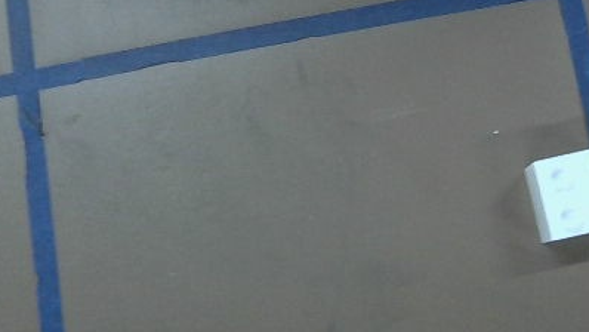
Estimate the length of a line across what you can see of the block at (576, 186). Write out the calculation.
Actual size ~ 3.1 cm
Opposite edges: (569, 154), (587, 232)
Size in the image = sqrt((587 - 569)**2 + (232 - 154)**2) = 80 px
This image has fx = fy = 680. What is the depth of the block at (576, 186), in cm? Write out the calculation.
Depth = focal length * actual size / size in the image = 680 * 3.1 / 80 = 26.4 cm
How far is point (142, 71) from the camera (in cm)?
30.0
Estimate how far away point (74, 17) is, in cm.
30.4
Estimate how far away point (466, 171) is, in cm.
29.0
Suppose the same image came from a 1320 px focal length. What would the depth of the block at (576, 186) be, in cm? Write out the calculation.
Depth = focal length * actual size / size in the image = 1320 * 3.1 / 80 = 51.1 cm
